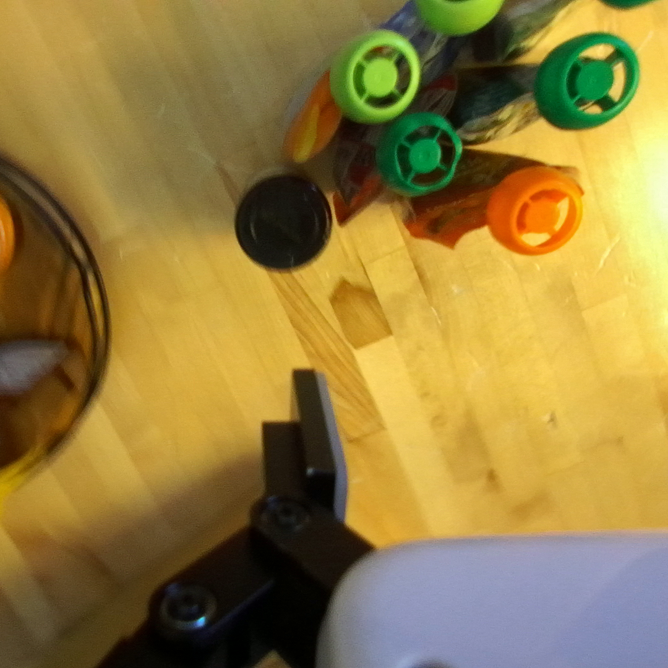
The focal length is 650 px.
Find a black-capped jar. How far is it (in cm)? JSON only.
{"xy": [284, 222], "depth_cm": 29.3}
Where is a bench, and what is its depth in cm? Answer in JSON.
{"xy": [179, 321], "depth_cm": 42.4}
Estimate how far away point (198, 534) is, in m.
0.466
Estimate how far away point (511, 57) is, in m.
0.285
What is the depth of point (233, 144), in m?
0.388
